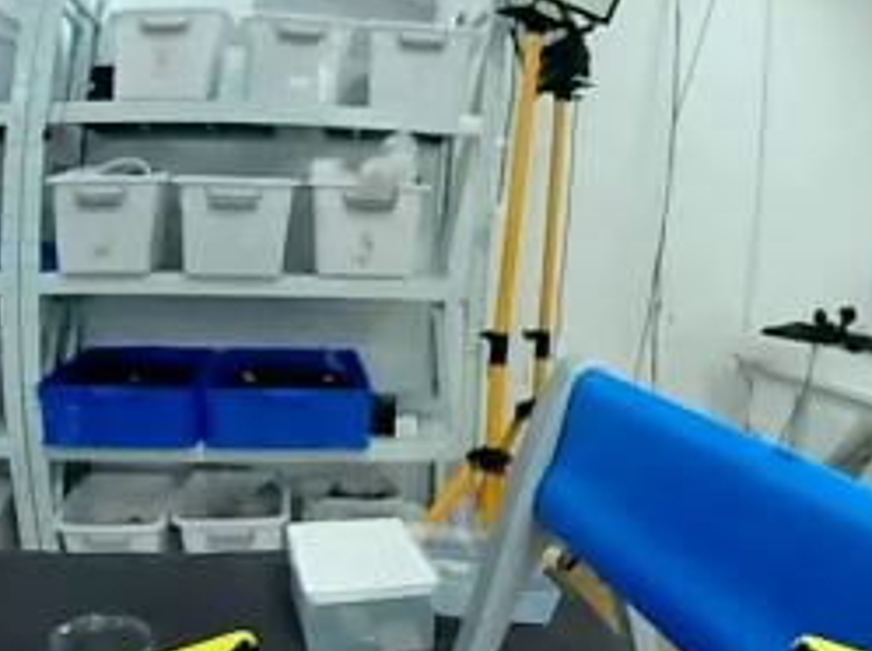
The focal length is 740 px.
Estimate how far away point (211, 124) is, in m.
1.662
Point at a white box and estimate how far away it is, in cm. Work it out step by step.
Pixel: (362, 589)
Endpoints: (294, 595), (438, 583)
Apparent size = sqrt((438 - 294)^2 + (595 - 583)^2) = 144 px
Physical size ≈ 10.9 cm
Depth = focal length * physical size / apparent size = 740 * 10.9 / 144 = 56.0 cm
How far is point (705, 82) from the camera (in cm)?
255.8
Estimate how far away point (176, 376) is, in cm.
193.4
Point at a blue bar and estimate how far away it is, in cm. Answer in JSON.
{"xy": [866, 572], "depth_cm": 16.1}
